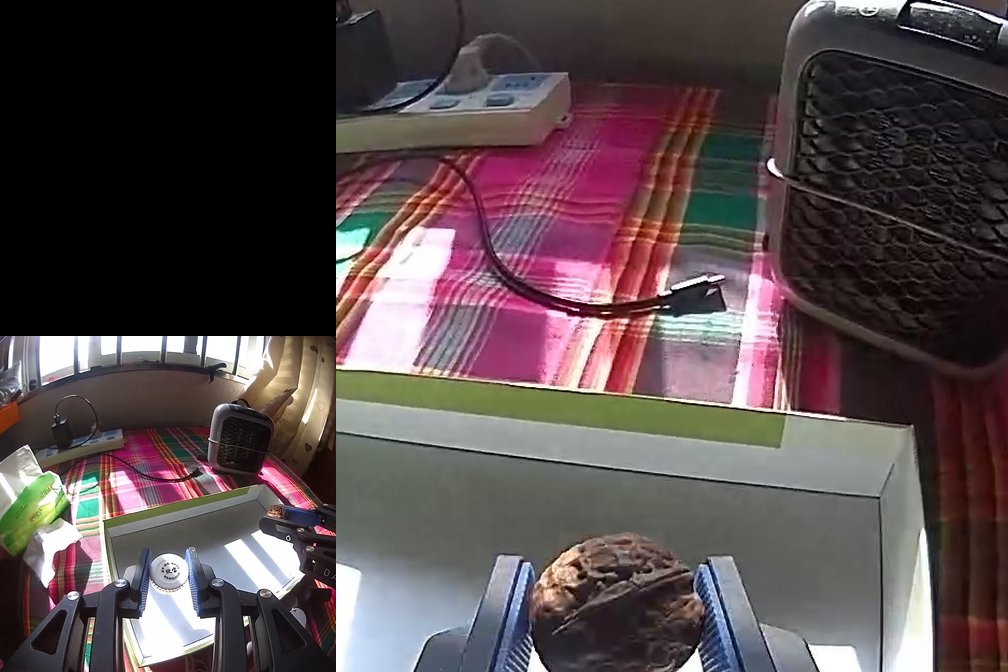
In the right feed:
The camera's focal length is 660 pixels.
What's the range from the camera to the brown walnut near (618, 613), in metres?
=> It's about 0.098m away.
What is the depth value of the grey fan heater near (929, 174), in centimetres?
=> Approximately 20.2cm.
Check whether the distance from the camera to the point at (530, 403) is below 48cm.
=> Yes
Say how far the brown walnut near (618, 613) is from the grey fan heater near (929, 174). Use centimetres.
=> They're about 17.0cm apart.
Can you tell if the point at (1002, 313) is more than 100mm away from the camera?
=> Yes
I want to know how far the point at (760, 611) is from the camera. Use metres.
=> I'd say 0.174m.
